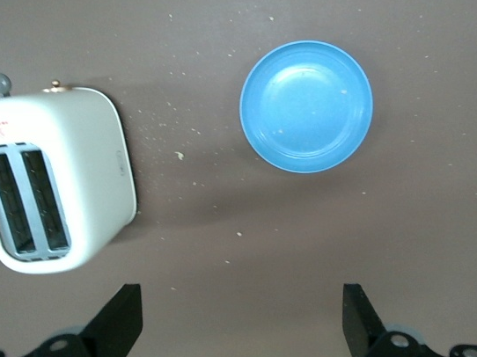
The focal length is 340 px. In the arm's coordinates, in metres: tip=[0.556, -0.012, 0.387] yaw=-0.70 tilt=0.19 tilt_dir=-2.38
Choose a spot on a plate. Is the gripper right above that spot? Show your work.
Plate: pixel (306, 107)
Going straight down, the gripper lands at: (263, 133)
Offset right in the picture ≈ 0.069 m
Offset up in the picture ≈ 0.038 m
Picture right, in the arm's axes = (cos(yaw), sin(yaw)) = (cos(-0.70), sin(-0.70)) = (0.765, -0.644)
Picture up, in the arm's axes = (-sin(yaw), cos(yaw)) = (0.644, 0.765)
Move = offset right · picture right + offset up · picture up = 0.069 · (0.765, -0.644) + 0.038 · (0.644, 0.765) = (0.077, -0.015) m
New position = tip + move = (0.556, -0.012) + (0.077, -0.015) = (0.633, -0.027) m
Length of the move = √(0.077² + (-0.015)²) = 0.078 m
Lined up (within 0.02 m)? 0.078 ≥ 0.02, so no
